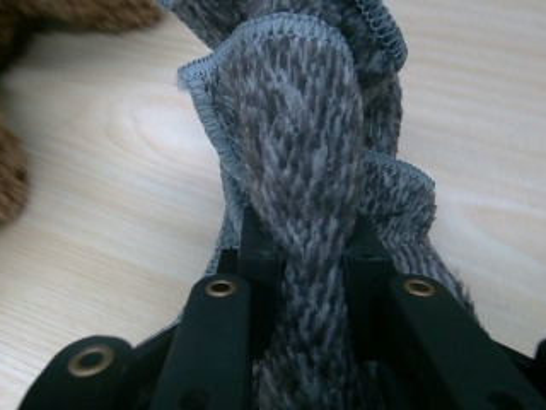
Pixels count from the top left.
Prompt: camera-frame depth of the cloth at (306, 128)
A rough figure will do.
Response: 3 inches

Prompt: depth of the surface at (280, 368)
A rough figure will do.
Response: 3 inches

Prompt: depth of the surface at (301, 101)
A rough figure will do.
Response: 3 inches

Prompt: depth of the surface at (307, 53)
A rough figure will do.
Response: 3 inches

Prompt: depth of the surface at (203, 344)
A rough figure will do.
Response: 2 inches

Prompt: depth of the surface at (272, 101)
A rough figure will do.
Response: 3 inches

